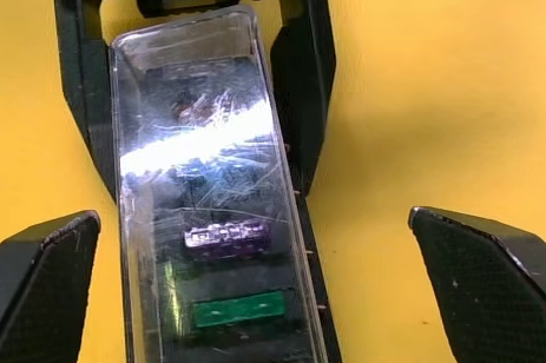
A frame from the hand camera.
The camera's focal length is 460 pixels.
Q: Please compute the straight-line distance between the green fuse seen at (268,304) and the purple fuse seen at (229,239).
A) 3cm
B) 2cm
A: B
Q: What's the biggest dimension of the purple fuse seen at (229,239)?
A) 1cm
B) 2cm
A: B
